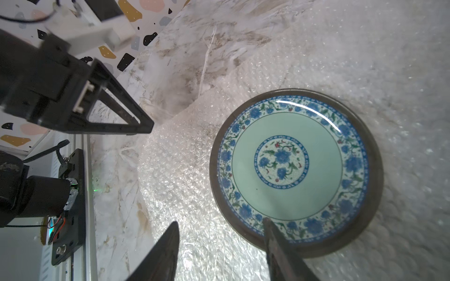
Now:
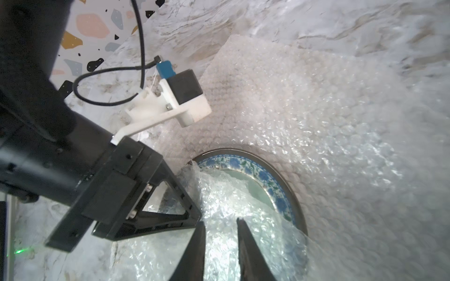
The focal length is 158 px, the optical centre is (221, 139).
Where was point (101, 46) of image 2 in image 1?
[156, 20]
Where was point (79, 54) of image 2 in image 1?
[138, 28]
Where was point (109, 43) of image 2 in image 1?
[163, 17]
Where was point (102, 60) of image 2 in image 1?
[156, 33]
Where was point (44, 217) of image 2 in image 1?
[116, 160]
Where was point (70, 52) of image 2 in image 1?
[131, 25]
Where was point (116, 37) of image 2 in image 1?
[169, 11]
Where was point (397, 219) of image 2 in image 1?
out of view
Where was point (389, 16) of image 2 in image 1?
out of view
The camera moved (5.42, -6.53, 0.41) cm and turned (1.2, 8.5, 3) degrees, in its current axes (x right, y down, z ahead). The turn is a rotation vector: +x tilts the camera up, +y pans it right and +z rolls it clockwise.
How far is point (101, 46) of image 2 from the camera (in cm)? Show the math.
Match in image 1: (156, 20)
Lens distortion: small, but non-square pixels can throw off triangulation
Estimated depth: about 42.0 cm
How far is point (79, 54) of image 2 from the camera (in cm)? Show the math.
Match in image 1: (138, 28)
Lens distortion: small, but non-square pixels can throw off triangulation
Estimated depth: about 40.4 cm
